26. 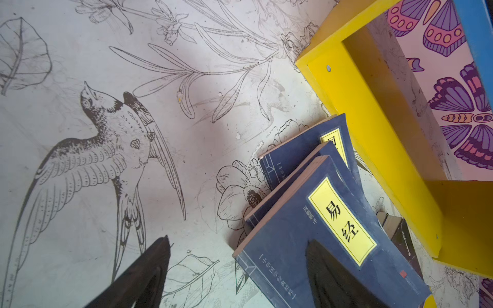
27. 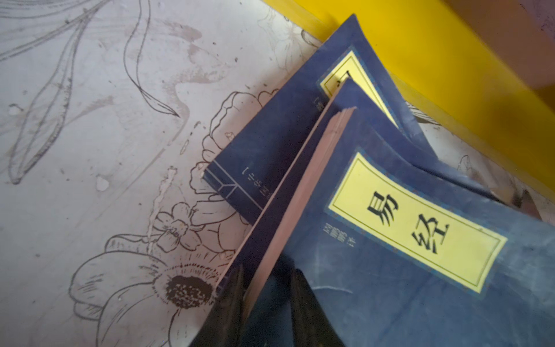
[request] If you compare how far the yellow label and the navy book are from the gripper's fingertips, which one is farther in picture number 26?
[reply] yellow label
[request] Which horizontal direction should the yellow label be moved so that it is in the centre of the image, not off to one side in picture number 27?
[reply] left
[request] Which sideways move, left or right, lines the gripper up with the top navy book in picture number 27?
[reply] left
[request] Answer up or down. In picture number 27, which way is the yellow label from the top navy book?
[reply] down
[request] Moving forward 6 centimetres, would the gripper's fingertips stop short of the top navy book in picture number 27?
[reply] nope
